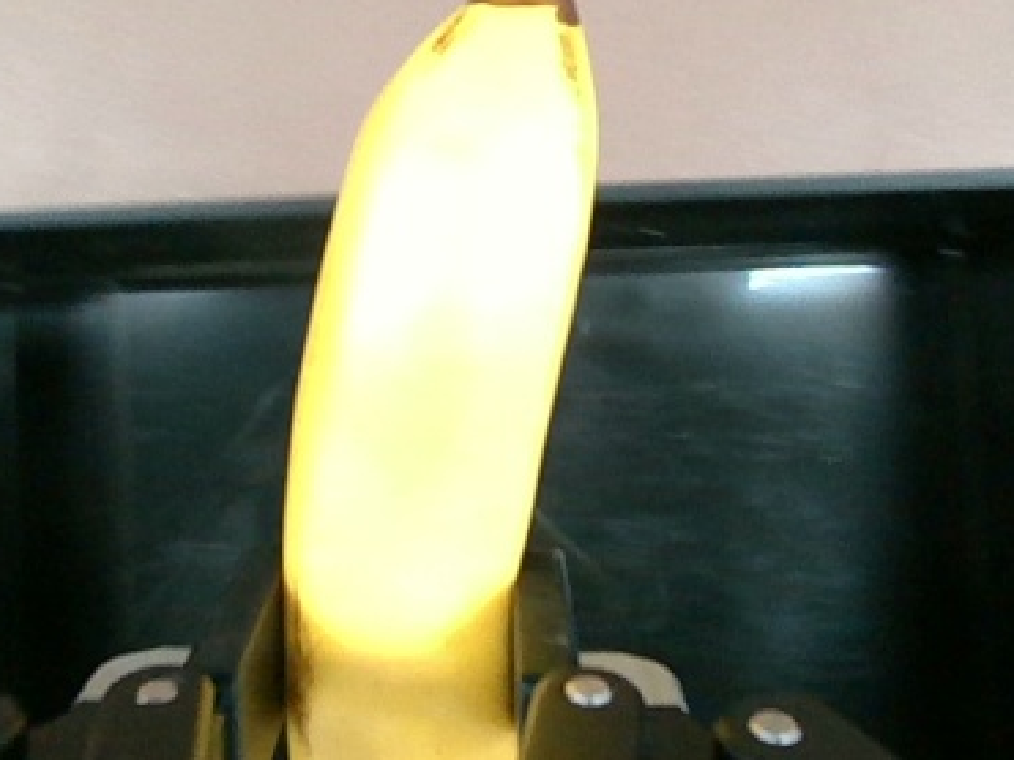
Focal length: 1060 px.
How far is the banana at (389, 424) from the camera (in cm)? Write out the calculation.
Real span ≈ 3.4 cm
Edge pixels: (296, 412), (543, 446)
Apparent span = √((543 − 296)² + (446 − 412)²) = 249 px
Depth = focal length × real span / apparent span = 1060 × 3.4 / 249 = 14.5 cm
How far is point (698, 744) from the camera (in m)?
0.115
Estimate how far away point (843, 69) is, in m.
0.329
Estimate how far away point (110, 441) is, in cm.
33.2
